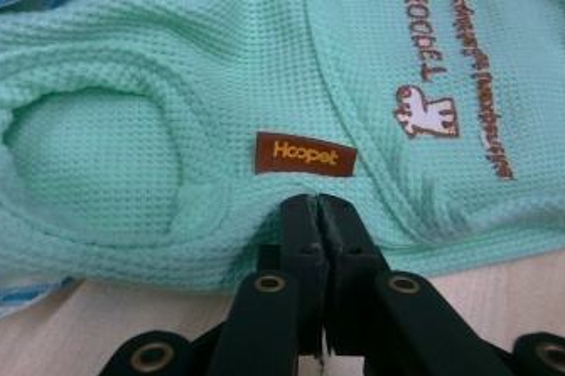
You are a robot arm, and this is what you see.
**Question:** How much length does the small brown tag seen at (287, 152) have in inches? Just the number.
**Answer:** 1.1

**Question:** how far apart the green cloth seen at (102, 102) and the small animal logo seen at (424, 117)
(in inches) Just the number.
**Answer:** 3.7

